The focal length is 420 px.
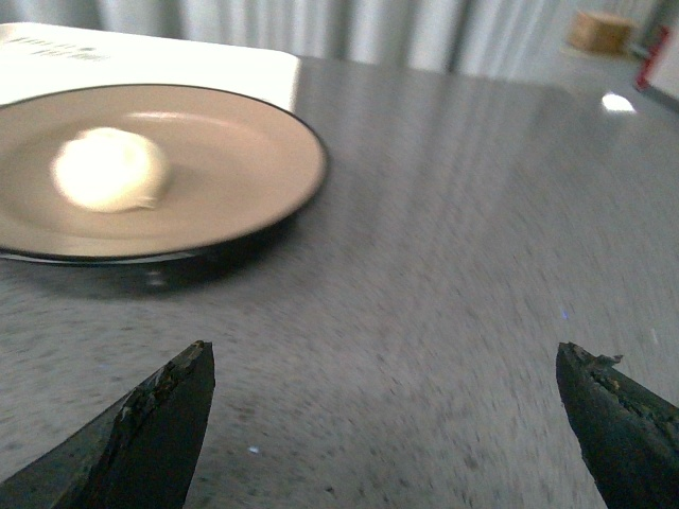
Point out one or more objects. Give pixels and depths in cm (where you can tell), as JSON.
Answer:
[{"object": "bun", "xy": [109, 170], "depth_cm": 22.7}, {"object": "tray", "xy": [211, 66], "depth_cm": 55.1}, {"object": "small box", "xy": [598, 31]}, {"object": "plate", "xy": [255, 159], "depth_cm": 30.8}]

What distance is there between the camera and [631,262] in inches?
12.42

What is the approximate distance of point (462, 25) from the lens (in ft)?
2.10

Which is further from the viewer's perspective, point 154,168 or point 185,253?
point 154,168

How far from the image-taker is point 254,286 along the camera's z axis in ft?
0.80

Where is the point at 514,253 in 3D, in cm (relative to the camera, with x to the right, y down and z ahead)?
(12.6, -0.4, 30.6)

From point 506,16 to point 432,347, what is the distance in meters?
0.59

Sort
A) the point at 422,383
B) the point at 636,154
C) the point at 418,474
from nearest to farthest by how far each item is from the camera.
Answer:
1. the point at 418,474
2. the point at 422,383
3. the point at 636,154

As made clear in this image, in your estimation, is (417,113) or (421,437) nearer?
(421,437)

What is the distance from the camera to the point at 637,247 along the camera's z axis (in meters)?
0.33

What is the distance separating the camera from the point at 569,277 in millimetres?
292

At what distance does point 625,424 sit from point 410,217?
258mm

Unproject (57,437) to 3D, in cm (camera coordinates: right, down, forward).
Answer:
(-11.2, 7.0, 16.5)

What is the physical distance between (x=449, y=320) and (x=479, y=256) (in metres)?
0.08

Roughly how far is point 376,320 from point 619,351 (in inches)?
5.59

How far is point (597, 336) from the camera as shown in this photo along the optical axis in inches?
9.79

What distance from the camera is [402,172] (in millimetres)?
388

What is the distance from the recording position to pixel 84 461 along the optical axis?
0.203ft
